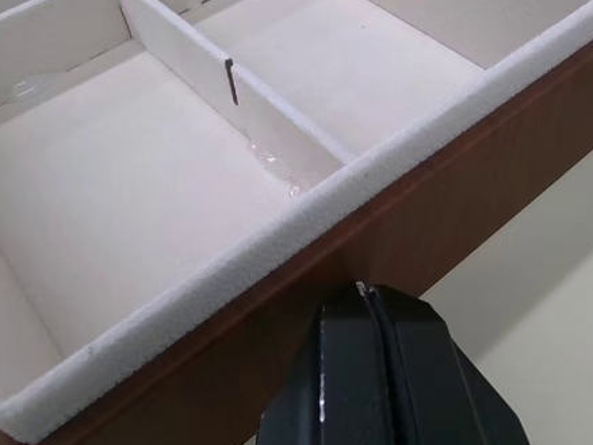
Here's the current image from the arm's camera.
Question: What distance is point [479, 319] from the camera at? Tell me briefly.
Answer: Depth: 12.9 centimeters.

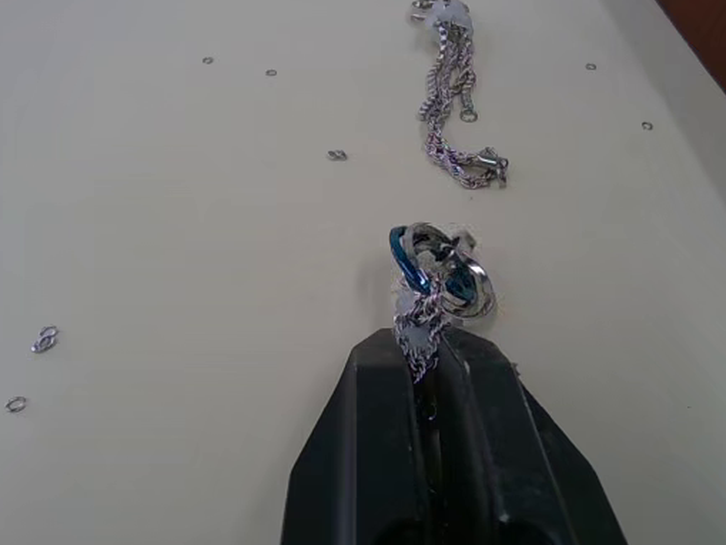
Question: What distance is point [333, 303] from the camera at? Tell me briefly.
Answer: Depth: 11.1 centimeters.

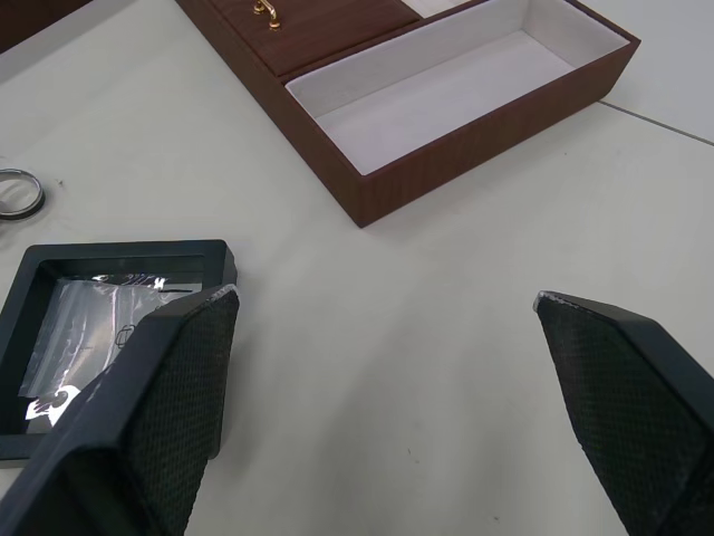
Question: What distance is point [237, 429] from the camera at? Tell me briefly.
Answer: Depth: 13.2 centimeters.

